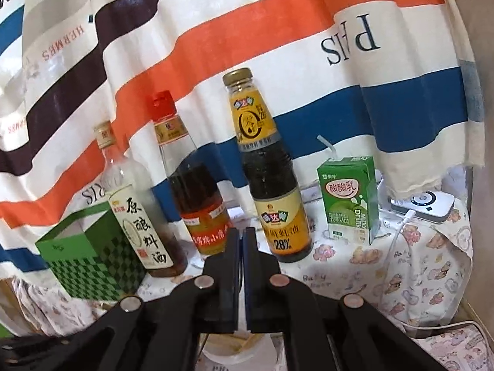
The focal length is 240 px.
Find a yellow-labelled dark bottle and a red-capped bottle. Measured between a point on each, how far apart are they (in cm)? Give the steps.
Yellow-labelled dark bottle: pixel (266, 159), depth ~ 25.6 cm
Red-capped bottle: pixel (197, 196), depth ~ 29.5 cm
Gap across the image ~ 9.3 cm
Depth gap = 29.5 - 25.6 = 3.9 cm
Total distance = sqrt(gap across the image**2 + depth gap**2) = sqrt(9.3**2 + 3.9**2) = 10.1 cm
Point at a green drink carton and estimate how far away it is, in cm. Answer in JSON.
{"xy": [346, 180], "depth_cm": 25.9}
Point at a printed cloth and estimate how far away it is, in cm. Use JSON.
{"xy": [78, 13], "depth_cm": 27.4}
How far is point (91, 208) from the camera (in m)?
0.413
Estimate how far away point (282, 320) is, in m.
0.067
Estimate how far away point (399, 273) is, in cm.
26.6
